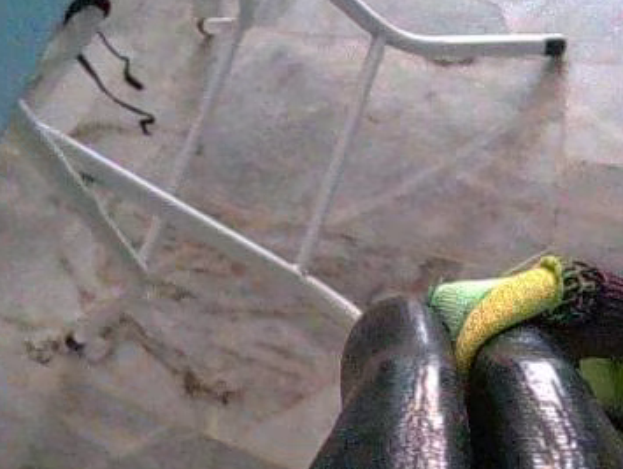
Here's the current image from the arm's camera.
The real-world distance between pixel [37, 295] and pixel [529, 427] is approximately one hundred thirteen centimetres.
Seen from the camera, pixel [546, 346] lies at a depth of seven centimetres.
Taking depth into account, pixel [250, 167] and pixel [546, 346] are ninety-eight centimetres apart.
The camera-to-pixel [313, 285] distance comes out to seventy-six centimetres.
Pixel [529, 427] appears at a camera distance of six centimetres.
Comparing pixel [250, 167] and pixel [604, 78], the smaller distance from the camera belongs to pixel [604, 78].
